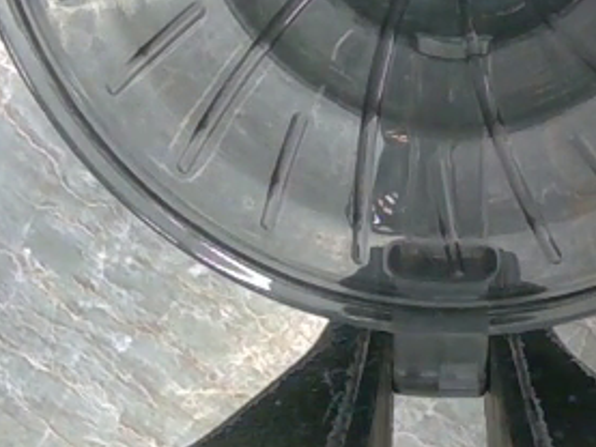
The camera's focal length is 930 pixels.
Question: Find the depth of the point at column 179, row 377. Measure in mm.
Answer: The depth is 317 millimeters.

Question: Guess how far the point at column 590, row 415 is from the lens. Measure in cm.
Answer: About 8.6 centimeters from the camera.

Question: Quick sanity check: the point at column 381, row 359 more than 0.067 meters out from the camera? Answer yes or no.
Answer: Yes

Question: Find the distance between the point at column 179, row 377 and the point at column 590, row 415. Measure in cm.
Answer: approx 24.2 centimeters

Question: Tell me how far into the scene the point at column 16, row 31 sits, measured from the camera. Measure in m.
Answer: I'd estimate 0.103 meters.

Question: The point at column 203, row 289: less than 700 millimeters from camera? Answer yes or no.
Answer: Yes

